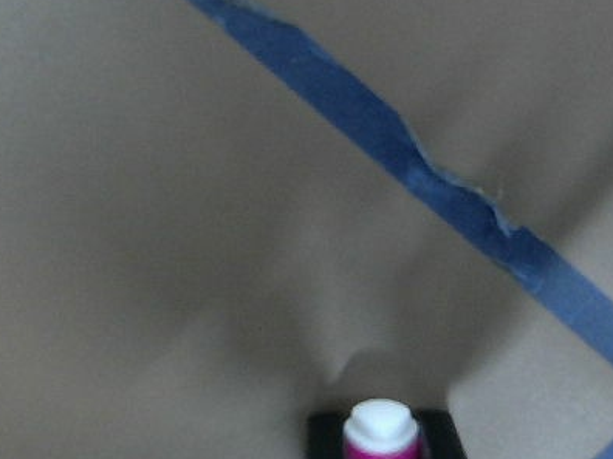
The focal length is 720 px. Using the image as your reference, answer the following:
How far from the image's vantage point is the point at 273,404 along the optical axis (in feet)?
0.516

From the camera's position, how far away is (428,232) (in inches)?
5.76

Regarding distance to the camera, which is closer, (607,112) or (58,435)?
(607,112)

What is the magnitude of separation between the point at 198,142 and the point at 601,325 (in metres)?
0.091

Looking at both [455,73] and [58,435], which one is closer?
[455,73]

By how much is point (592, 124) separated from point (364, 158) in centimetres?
4.5

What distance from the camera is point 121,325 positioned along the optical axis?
15.5 cm

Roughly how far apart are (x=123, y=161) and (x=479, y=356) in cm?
8.4

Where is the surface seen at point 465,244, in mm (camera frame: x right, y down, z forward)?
(32, 3, 147)

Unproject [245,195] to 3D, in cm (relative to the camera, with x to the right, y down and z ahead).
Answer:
(-1.2, -0.7, 14.7)

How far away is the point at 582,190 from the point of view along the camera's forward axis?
14.3 cm

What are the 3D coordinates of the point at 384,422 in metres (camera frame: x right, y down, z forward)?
(0.016, 0.039, 0.145)

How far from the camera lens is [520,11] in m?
0.135

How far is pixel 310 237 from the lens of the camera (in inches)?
5.83

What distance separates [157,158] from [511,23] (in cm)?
7.5

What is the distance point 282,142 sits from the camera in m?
0.144

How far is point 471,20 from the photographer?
136mm

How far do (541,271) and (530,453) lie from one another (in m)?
0.041

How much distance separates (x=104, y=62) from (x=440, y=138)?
68 millimetres

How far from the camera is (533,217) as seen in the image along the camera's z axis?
144 millimetres
